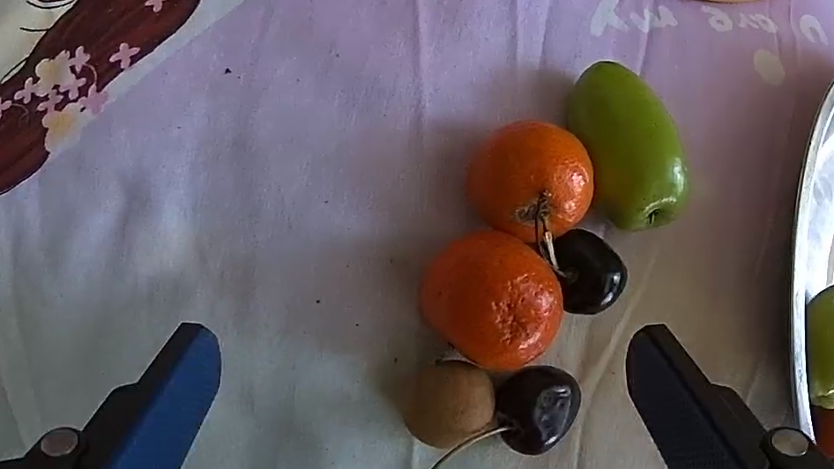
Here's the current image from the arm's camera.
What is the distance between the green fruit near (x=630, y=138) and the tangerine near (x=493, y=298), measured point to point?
around 7 centimeters
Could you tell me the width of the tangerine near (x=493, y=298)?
around 4 centimeters
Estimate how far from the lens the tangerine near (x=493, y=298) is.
around 13 centimeters
